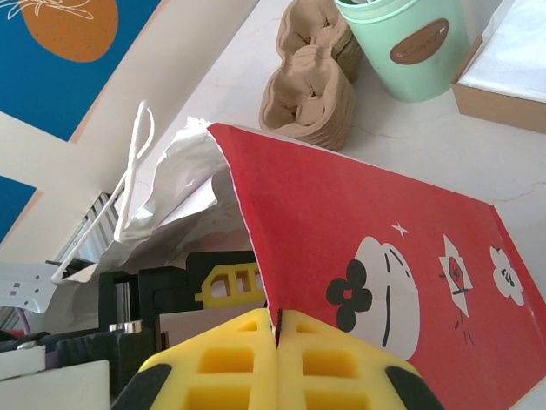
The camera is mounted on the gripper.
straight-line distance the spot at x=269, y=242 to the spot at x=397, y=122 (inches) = 15
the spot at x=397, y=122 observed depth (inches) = 17
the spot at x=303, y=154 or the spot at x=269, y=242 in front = spot at x=269, y=242
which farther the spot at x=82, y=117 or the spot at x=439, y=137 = spot at x=82, y=117
